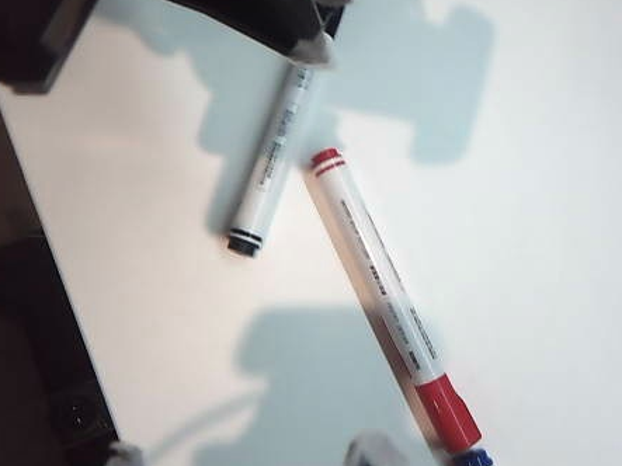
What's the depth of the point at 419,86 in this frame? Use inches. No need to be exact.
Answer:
12 in
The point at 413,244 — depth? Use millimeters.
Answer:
303 mm
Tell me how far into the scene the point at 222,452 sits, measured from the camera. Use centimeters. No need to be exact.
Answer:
28 cm
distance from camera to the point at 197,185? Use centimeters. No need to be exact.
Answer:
30 cm
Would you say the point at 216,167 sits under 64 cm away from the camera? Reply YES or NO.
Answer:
YES
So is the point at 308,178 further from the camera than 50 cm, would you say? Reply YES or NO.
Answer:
NO
